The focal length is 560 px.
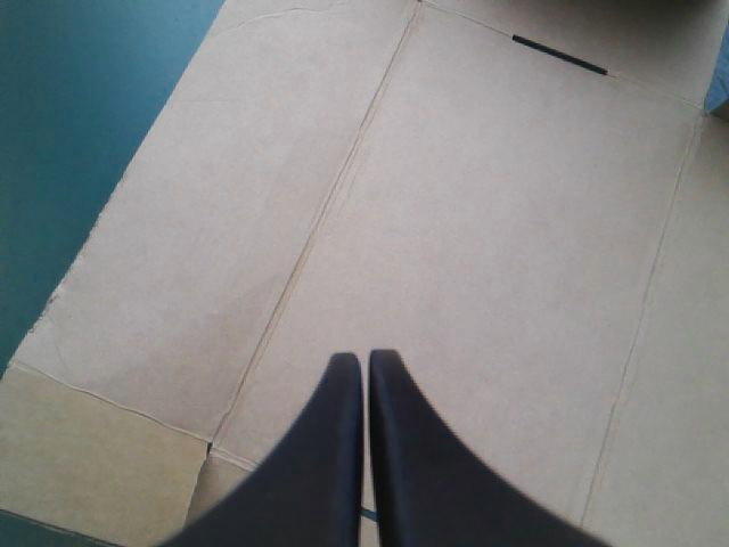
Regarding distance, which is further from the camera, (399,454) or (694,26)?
(694,26)

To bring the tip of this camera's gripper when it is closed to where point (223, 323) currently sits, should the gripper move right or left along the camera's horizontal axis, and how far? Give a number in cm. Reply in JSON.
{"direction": "left", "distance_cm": 7.2}

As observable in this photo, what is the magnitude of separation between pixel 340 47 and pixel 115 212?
0.161 meters

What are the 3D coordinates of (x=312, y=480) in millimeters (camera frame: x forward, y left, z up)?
(72, 6, -30)

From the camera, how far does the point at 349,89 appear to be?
33.3 centimetres

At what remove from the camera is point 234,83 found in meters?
0.332

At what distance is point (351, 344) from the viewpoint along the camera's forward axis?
11.52 inches

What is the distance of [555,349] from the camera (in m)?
0.296

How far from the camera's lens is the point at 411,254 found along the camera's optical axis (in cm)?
30.7

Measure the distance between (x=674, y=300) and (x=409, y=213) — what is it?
14.9 cm

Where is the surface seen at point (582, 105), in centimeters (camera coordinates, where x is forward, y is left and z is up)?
(33.6, -13.2, 8.3)

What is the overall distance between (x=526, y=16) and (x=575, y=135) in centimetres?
8.3

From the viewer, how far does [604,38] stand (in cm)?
34.9

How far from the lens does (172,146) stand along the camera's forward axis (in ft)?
1.047

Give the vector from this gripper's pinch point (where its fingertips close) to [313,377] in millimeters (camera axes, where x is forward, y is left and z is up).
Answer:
(167, 25, -36)

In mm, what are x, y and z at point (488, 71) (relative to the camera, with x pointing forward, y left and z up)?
(340, -77, 105)

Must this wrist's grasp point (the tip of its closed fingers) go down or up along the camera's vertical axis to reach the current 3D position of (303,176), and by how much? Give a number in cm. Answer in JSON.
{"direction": "up", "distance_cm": 7.1}

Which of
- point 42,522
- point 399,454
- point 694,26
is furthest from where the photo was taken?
point 694,26

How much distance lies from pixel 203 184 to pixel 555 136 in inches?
8.01

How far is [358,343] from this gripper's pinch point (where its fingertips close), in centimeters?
17.4

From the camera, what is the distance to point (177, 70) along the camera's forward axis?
33.3cm

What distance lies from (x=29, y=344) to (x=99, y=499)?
0.084 metres

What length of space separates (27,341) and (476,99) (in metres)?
0.276

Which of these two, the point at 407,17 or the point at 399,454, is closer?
the point at 399,454

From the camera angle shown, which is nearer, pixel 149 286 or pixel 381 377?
pixel 381 377

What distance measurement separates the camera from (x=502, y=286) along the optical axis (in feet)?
0.997

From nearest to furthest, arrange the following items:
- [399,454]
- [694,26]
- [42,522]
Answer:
[399,454]
[42,522]
[694,26]
